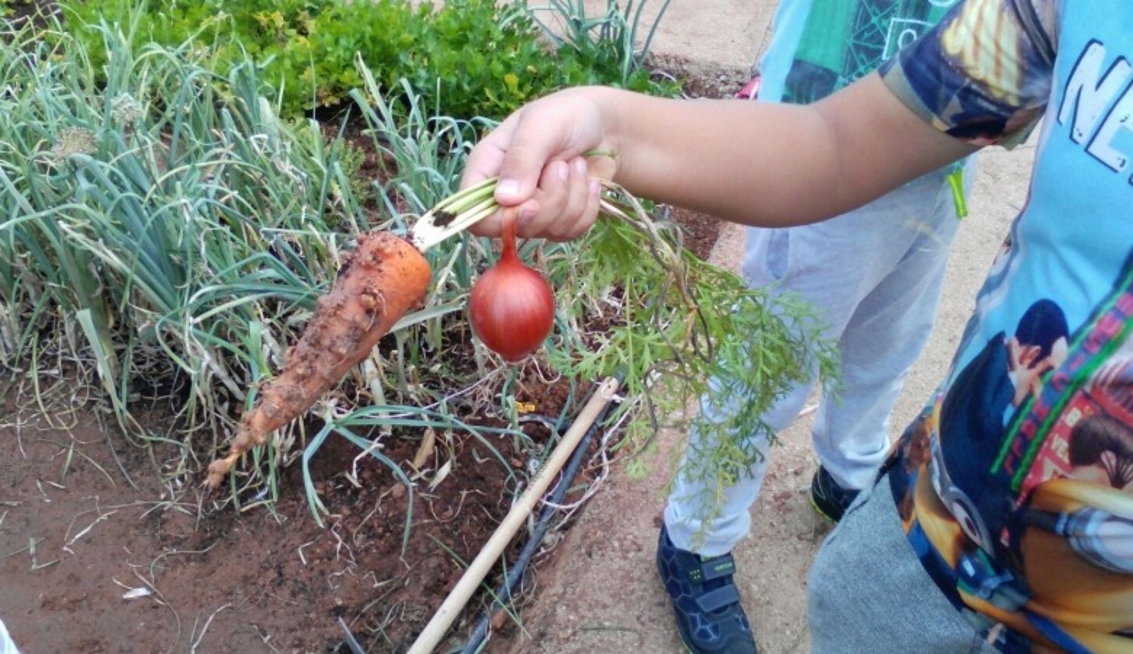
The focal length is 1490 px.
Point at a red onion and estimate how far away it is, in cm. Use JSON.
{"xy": [512, 303], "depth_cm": 66.5}
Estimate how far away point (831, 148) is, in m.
0.679
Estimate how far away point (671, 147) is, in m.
0.672
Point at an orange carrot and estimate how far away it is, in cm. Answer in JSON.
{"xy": [334, 337], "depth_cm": 72.4}
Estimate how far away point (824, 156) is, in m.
0.680
